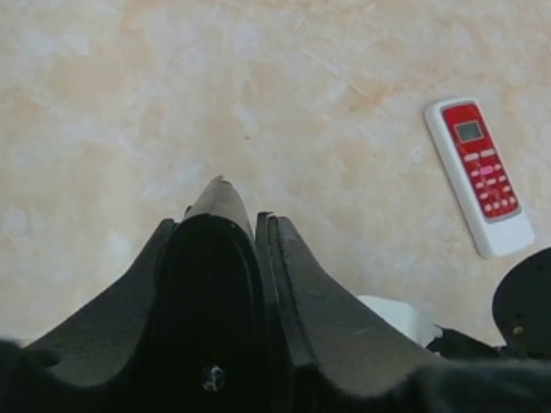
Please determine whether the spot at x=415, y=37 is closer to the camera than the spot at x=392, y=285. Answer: no
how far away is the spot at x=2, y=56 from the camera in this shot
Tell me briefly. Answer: Maybe 0.412 m.
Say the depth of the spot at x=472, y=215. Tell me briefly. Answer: Roughly 0.545 m from the viewpoint.
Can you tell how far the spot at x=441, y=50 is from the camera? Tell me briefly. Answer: Somewhere near 0.600 m.
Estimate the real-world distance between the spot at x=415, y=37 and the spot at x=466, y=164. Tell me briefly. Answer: About 0.125 m, straight-line.
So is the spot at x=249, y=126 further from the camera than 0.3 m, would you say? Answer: yes
